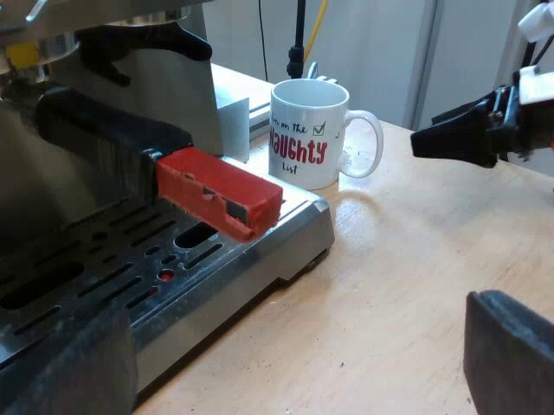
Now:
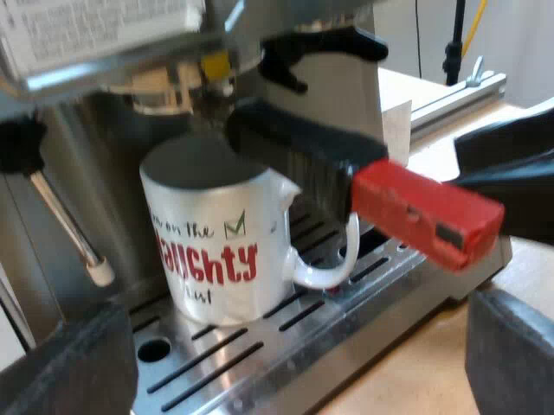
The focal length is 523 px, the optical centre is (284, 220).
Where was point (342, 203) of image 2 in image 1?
[149, 188]
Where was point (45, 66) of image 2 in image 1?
out of view
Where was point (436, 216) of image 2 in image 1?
[226, 196]
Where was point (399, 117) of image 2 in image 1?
[237, 113]
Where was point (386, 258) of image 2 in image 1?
[220, 245]
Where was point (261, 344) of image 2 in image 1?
hidden
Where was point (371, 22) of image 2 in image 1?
[200, 22]
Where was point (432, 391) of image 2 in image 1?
[261, 363]
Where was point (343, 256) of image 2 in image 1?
[178, 245]
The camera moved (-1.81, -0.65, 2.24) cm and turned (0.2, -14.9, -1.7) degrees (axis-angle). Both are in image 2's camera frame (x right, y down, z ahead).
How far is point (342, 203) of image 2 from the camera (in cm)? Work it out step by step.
In image 1: (149, 188)
Lens distortion: small
Without the rotation = (149, 188) rotated by (-0.2, 14.9, 1.7) degrees = (289, 189)
Disparity in x = 289 - 342 = -53 px
Pixels from centre = 289 - 284 = 5 px
Depth = (focal length * move right - pixels from centre * move ahead) / disparity = (523 * (-1.81) - 5 * 2.24) / (-53) = (-946.63 - 11.2) / (-53) = -957.83 / (-53) = 18.1 cm
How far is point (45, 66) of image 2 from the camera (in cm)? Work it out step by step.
In image 1: out of view, so can't triangulate
Depth: about 16.3 cm
